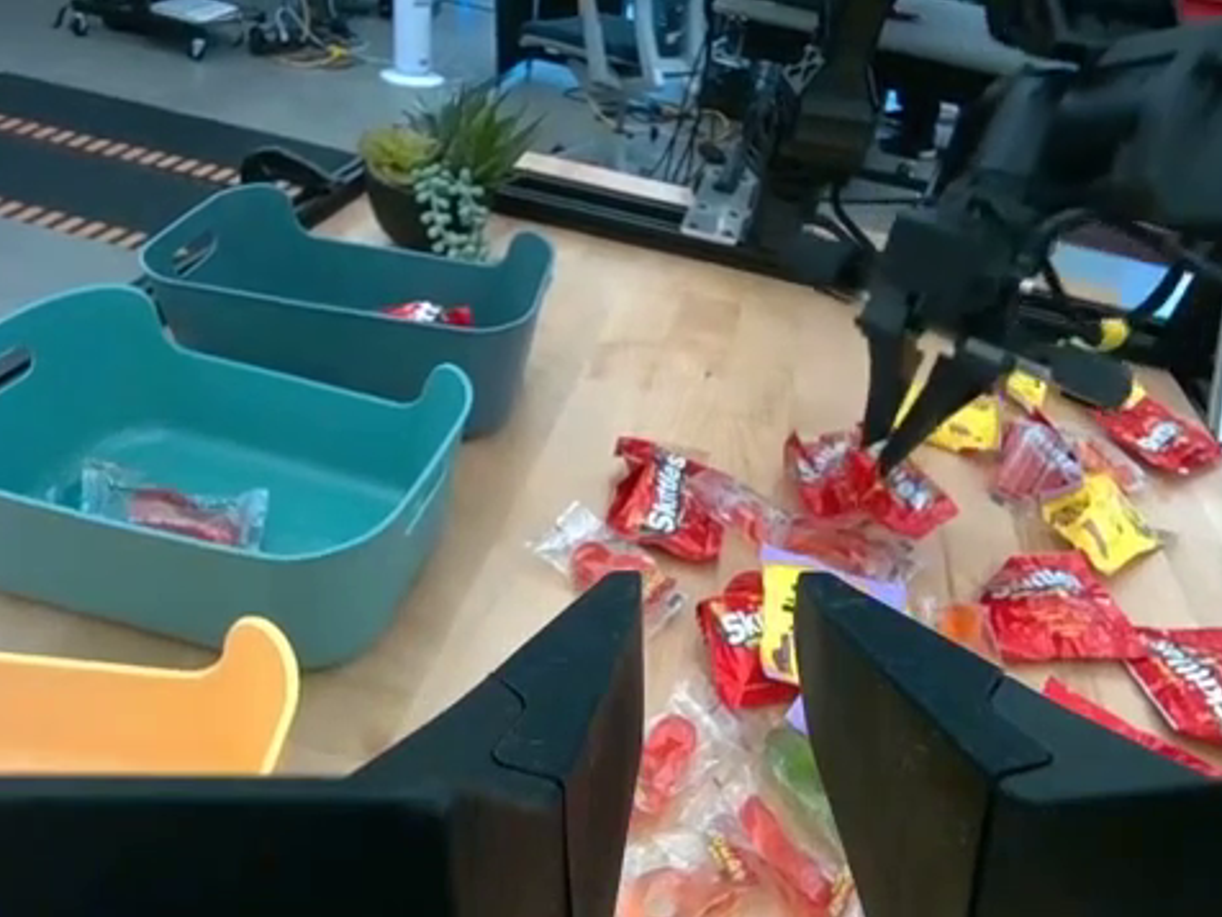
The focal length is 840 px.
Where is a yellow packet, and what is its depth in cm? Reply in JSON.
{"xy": [1092, 517], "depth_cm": 49.1}
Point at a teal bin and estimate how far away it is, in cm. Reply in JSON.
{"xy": [65, 389], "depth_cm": 38.4}
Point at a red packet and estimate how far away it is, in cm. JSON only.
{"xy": [1210, 697], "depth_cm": 38.9}
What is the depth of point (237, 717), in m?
0.267
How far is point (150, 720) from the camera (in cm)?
27.1
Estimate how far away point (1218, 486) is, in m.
0.576
